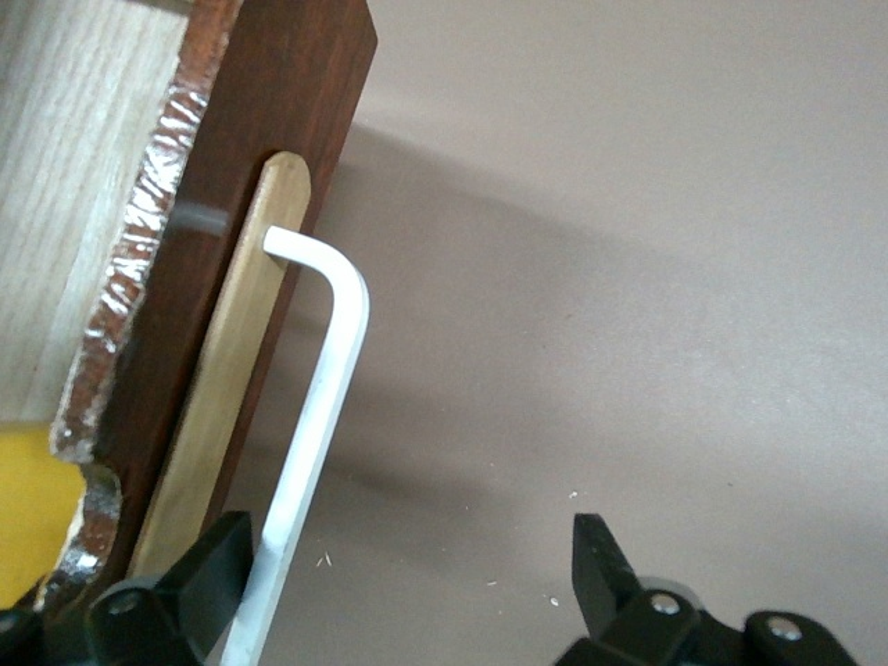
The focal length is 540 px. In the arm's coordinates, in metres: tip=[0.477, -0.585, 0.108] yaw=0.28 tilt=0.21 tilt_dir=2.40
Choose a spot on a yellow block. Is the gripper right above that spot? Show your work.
Yellow block: at (42, 489)
Where the gripper would land: (453, 478)
Offset right in the image ≈ -0.112 m
Offset up in the image ≈ 0.018 m (as if seen from straight overhead; perspective puts the point's pixel below the landing spot)
Image right, in the arm's axes = (cos(yaw), sin(yaw)) = (cos(0.28), sin(0.28)) = (0.961, 0.276)
Image up, in the arm's axes = (-sin(yaw), cos(yaw)) = (-0.276, 0.961)
Move = offset right · image right + offset up · image up = -0.112 · (0.961, 0.276) + 0.018 · (-0.276, 0.961) = (-0.113, -0.014) m
Goal = tip + move = (0.477, -0.585) + (-0.113, -0.014) = (0.364, -0.599) m
Length of the move = √((-0.113)² + (-0.014)²) = 0.114 m
Lined up (within 0.02 m)? 0.114 ≥ 0.02, so no
